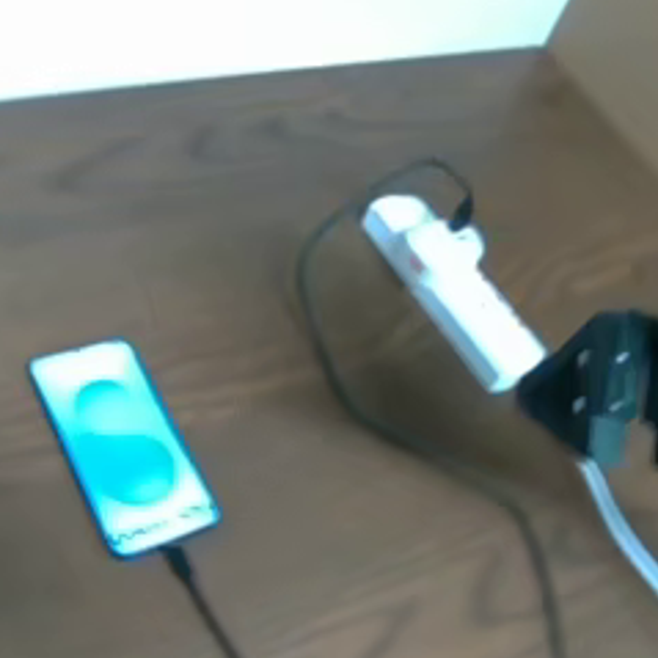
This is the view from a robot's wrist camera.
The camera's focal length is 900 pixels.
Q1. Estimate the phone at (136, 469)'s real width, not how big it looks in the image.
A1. 7.2 cm.

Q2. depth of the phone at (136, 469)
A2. 59.0 cm.

